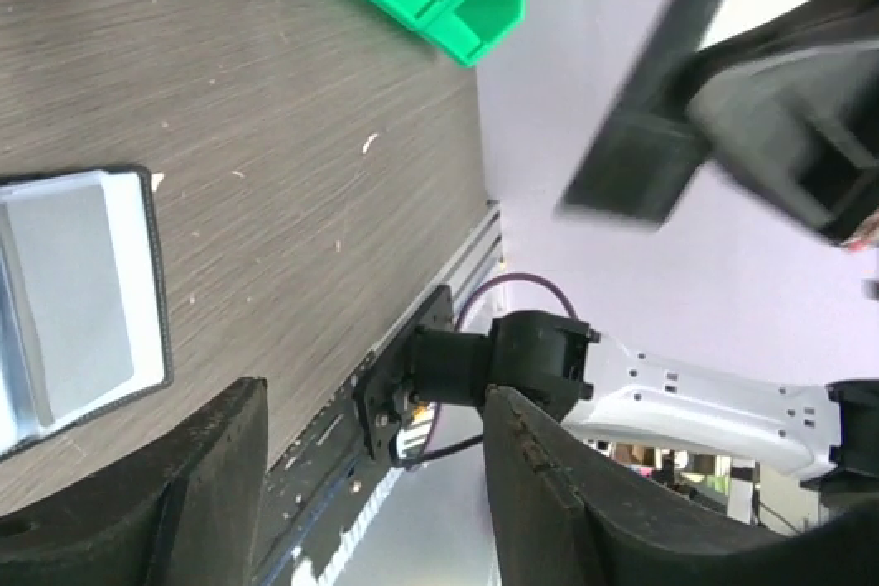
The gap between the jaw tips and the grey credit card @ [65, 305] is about 7 in.
